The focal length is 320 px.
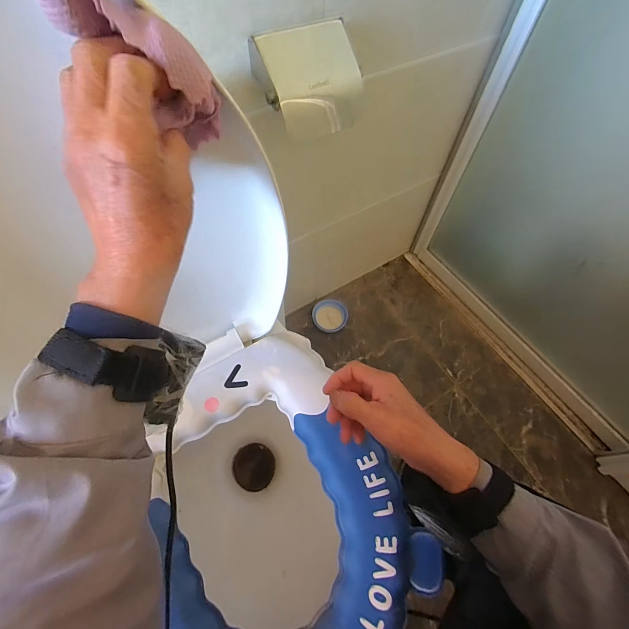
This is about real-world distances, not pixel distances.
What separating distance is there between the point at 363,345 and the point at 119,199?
2.681 feet

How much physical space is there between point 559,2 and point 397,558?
913 mm

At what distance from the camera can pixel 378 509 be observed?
393 millimetres

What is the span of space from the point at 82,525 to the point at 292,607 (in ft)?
1.333

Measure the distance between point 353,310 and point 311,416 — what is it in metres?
0.595

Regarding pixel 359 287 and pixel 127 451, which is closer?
pixel 127 451

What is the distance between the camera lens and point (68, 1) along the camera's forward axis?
16.6cm

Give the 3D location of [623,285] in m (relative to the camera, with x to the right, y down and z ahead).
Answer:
(0.620, -0.059, 0.635)

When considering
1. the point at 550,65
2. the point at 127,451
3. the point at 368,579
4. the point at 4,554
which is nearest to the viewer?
the point at 4,554

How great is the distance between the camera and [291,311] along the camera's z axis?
37.15 inches

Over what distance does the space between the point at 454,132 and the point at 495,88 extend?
4.42 inches

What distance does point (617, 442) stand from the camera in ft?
2.632

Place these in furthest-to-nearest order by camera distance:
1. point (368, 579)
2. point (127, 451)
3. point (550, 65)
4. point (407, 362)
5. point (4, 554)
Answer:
point (407, 362)
point (550, 65)
point (368, 579)
point (127, 451)
point (4, 554)

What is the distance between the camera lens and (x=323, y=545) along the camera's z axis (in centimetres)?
51.6

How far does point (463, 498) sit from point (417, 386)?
0.616m

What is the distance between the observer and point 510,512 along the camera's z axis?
0.928ft

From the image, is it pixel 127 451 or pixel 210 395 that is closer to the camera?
pixel 127 451

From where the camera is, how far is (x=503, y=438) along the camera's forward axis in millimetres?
840

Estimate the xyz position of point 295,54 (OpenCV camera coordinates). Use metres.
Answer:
(-0.024, -0.323, 0.393)

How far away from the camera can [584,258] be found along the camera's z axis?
67.8 cm

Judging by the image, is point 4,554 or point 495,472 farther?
point 495,472

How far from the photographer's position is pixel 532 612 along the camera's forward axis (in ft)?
0.935

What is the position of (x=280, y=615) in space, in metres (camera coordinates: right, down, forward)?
(-0.047, 0.409, 0.430)
